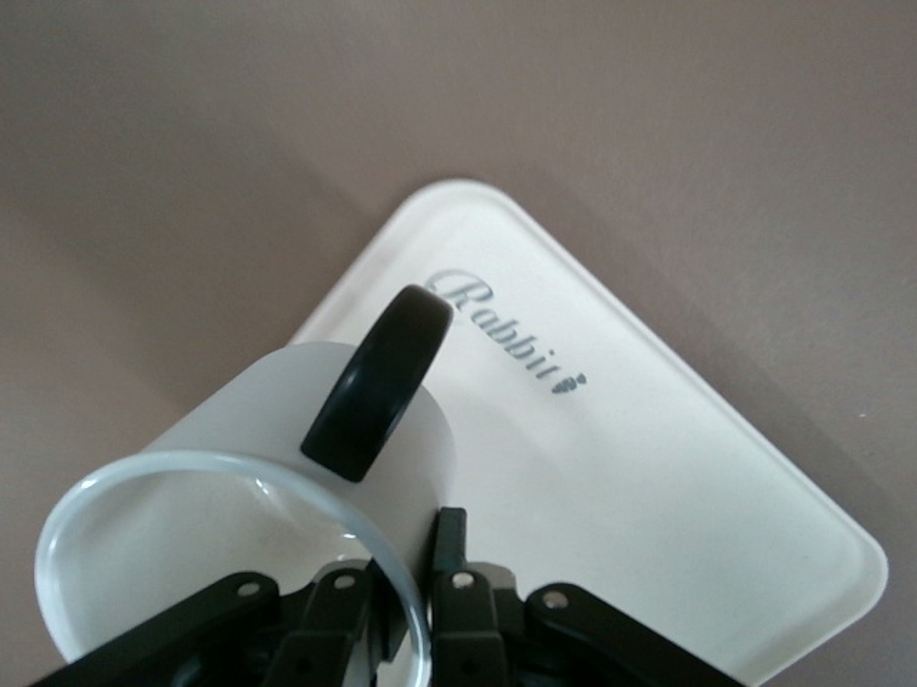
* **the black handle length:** 4.4 cm.
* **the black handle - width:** 1.5 cm.
